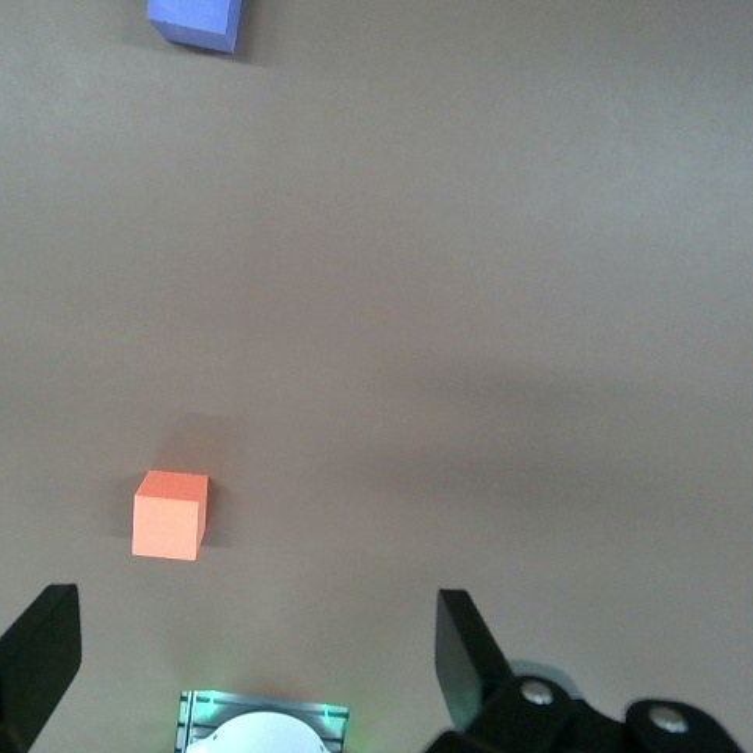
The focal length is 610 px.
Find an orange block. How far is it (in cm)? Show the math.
Pixel: (171, 518)
Endpoints: (165, 557), (174, 471)
Size in pixels = sqrt((174 - 165)**2 + (557 - 471)**2) = 86 px
Actual size ~ 8.3 cm
Distance from the camera = focal length * actual size / size in pixels = 610 * 8.3 / 86 = 58.9 cm
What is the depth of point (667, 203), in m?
0.55
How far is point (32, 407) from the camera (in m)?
0.59
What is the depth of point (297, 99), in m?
0.52
